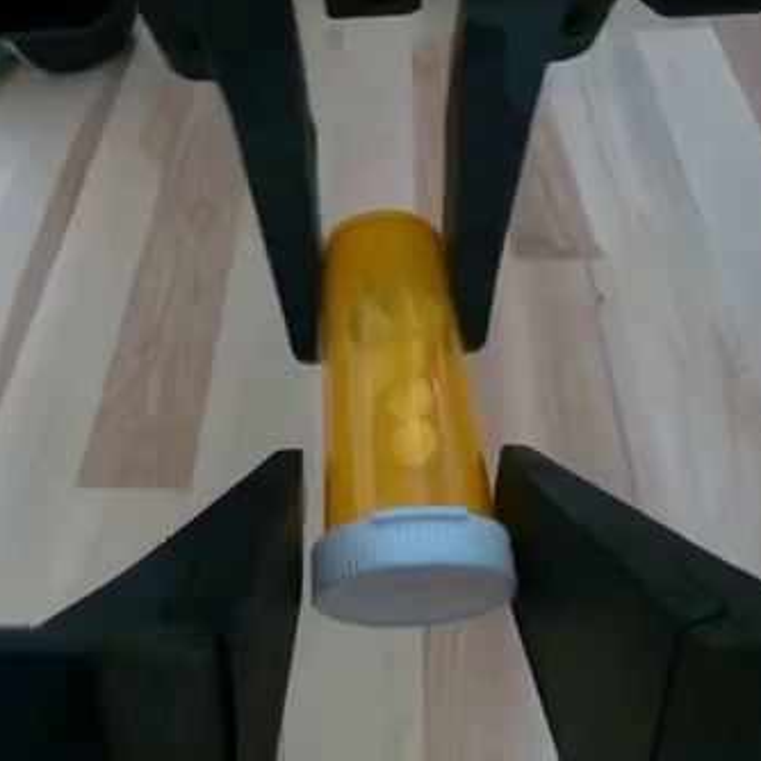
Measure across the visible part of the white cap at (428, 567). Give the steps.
Real span ≈ 2.4 cm
Edges: (313, 567), (513, 567)
Apparent span = 513 - 313 = 200 px
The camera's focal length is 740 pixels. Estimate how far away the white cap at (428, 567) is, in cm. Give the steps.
Distance from the camera = focal length × real span / apparent span = 740 × 2.4 / 200 = 8.9 cm
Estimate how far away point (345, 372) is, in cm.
10.8
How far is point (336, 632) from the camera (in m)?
0.245
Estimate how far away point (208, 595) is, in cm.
6.4
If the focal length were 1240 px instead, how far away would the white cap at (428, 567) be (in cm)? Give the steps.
Distance from the camera = focal length × real span / apparent span = 1240 × 2.4 / 200 = 14.9 cm
